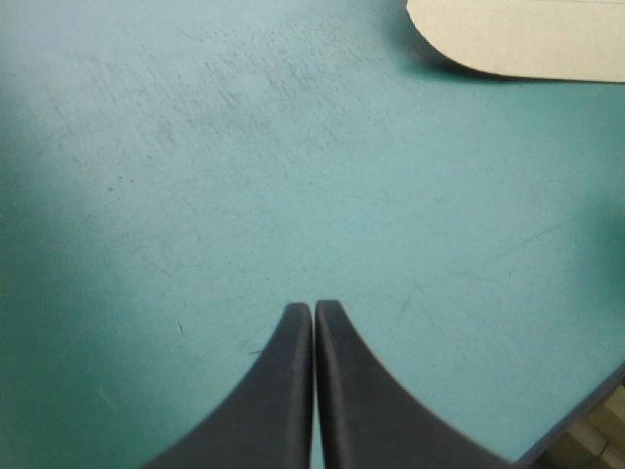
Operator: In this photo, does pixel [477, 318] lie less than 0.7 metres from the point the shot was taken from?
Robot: Yes.
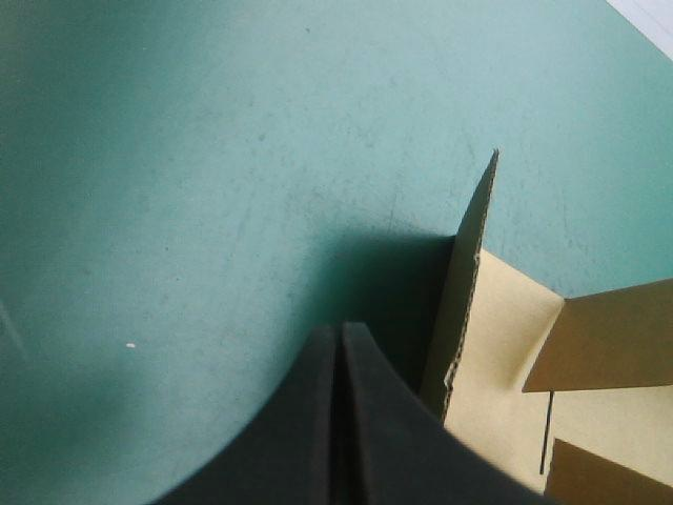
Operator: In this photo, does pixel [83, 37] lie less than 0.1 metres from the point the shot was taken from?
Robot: No.
